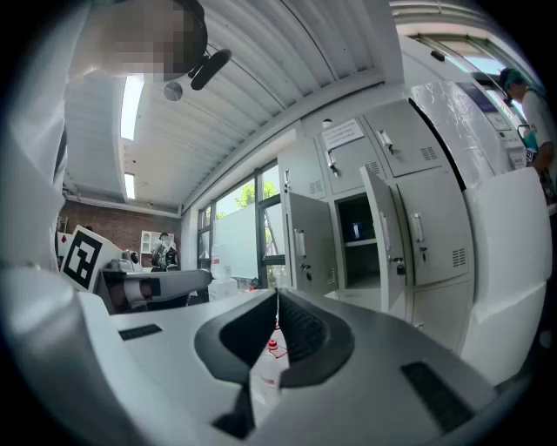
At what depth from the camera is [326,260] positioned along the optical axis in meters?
0.527

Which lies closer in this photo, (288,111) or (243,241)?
(288,111)

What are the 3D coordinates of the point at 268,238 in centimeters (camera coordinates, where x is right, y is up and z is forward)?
(-17.8, -23.6, 195.4)

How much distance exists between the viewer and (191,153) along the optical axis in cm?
190.7

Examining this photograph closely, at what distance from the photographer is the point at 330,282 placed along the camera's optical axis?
51.2 cm

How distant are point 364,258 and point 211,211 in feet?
10.668

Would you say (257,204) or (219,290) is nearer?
(219,290)

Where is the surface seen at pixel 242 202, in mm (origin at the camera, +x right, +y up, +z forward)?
(-719, 381, 2417)

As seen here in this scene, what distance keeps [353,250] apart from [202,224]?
148.27 inches

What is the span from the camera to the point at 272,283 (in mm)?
1851

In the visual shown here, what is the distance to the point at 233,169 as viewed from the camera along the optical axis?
216.1cm

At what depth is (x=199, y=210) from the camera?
360.2 cm

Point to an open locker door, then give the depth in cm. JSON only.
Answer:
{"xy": [305, 239], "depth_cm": 47.9}

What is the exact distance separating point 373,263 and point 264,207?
5.297 feet

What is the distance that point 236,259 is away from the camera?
2.265m

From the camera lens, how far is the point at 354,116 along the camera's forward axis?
1.875ft

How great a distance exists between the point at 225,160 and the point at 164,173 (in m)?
1.494

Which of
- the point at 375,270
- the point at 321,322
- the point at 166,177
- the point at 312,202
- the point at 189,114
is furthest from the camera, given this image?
the point at 166,177
